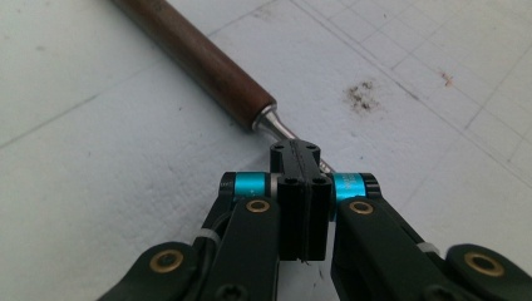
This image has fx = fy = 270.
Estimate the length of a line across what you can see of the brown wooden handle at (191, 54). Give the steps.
Actual size: about 1.7 cm
Edges: (181, 65), (206, 38)
Size in pixels = sqrt((206 - 181)^2 + (65 - 38)^2) = 37 px
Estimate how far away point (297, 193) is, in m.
0.07
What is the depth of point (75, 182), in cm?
10.0
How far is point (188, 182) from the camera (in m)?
0.11
